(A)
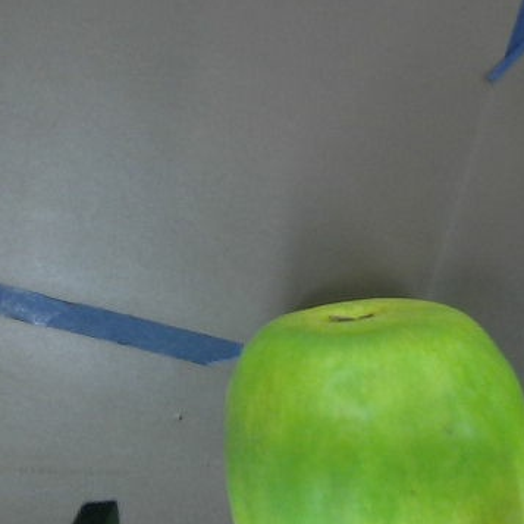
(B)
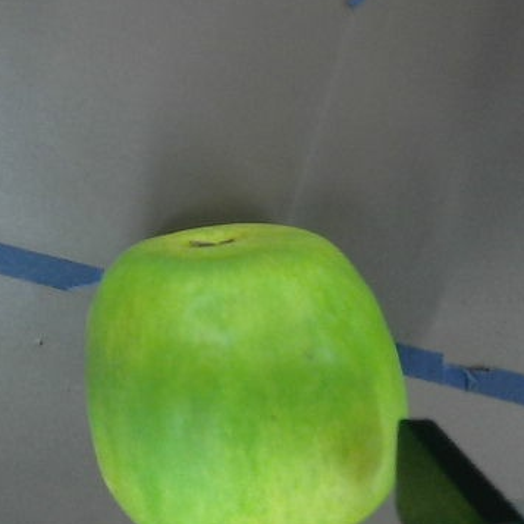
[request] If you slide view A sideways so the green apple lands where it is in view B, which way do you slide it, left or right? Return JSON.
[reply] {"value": "left"}
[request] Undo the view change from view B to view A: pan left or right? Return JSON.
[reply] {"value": "right"}
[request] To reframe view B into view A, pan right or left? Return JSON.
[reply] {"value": "left"}
